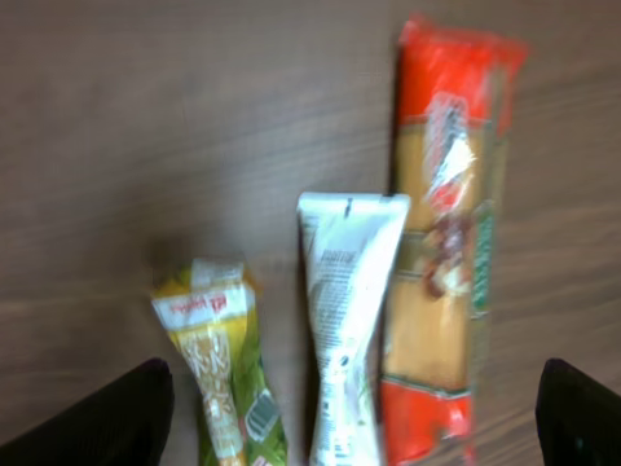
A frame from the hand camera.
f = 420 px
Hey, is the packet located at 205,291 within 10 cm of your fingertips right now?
No
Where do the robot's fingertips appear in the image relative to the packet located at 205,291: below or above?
Below
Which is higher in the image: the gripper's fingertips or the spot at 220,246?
The spot at 220,246
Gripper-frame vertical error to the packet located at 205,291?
Down by 6.2 cm
